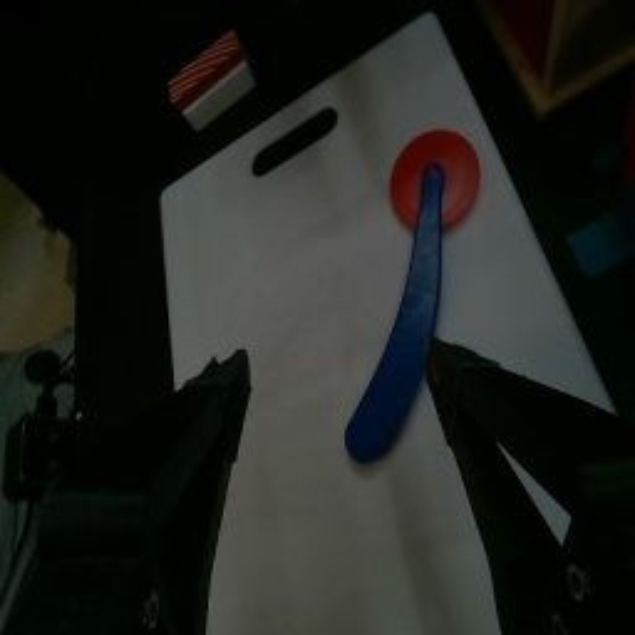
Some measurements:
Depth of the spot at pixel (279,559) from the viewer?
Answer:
About 23.7 cm
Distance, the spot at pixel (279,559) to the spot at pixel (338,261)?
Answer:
About 15.4 cm
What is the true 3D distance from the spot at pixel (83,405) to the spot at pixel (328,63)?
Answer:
About 30.7 cm
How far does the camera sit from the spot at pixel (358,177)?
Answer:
About 30.0 cm
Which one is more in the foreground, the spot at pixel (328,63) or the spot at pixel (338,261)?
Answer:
The spot at pixel (338,261)
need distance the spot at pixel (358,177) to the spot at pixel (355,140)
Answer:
About 2.8 cm
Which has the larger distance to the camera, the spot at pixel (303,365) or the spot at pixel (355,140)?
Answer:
The spot at pixel (355,140)
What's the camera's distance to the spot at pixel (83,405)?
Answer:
About 32.3 cm
